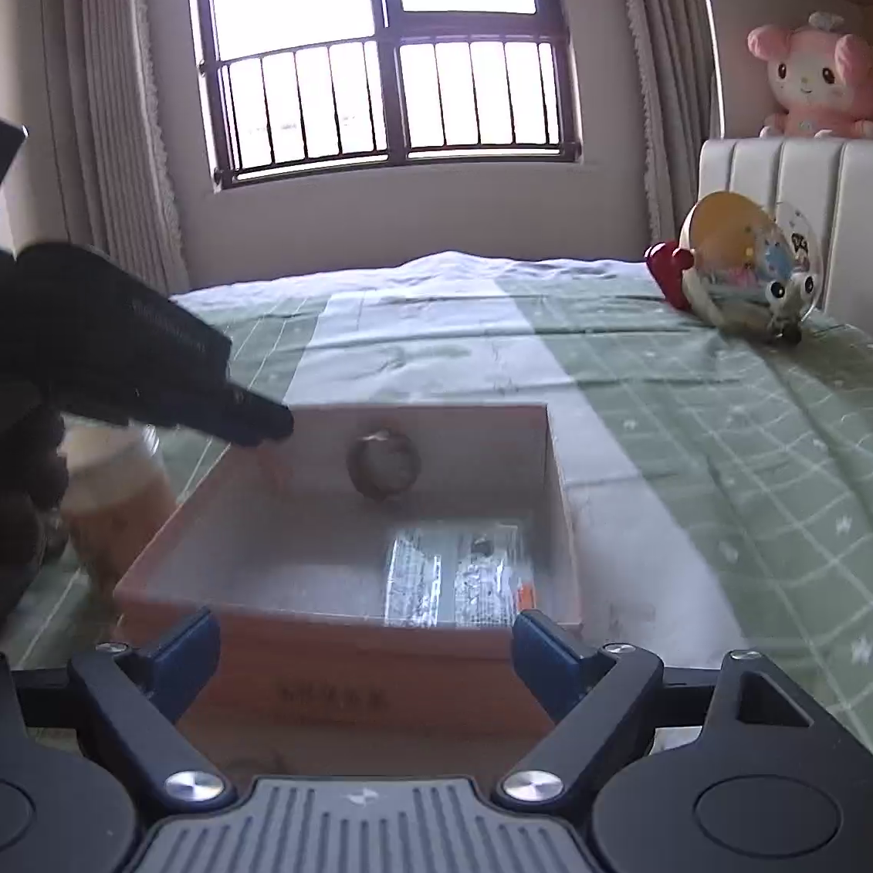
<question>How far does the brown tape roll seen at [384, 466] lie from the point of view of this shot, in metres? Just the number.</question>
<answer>0.379</answer>
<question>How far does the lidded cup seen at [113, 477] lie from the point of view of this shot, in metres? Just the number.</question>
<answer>0.295</answer>
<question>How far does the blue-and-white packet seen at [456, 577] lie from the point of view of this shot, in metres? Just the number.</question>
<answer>0.317</answer>
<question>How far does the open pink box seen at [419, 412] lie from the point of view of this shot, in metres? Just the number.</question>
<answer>0.368</answer>
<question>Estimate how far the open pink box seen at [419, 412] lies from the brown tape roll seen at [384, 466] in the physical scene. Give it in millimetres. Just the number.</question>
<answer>43</answer>
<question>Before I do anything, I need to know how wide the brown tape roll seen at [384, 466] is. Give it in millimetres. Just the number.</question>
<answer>49</answer>
